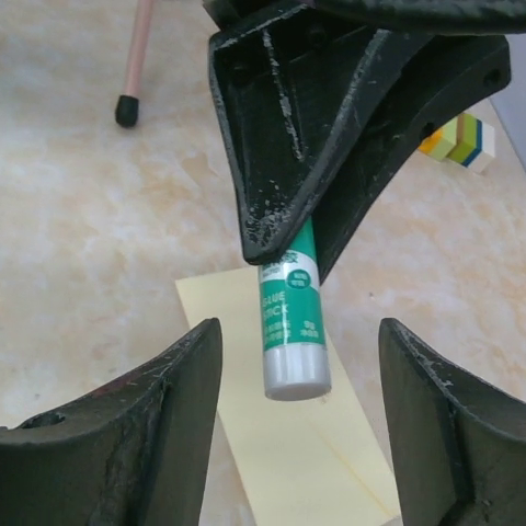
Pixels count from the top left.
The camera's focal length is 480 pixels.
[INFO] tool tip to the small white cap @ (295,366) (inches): 0.7
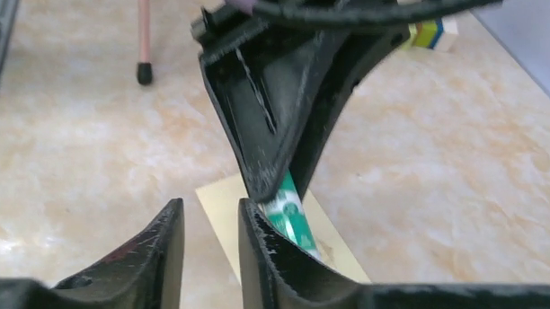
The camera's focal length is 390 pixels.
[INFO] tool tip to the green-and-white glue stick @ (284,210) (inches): 1.9
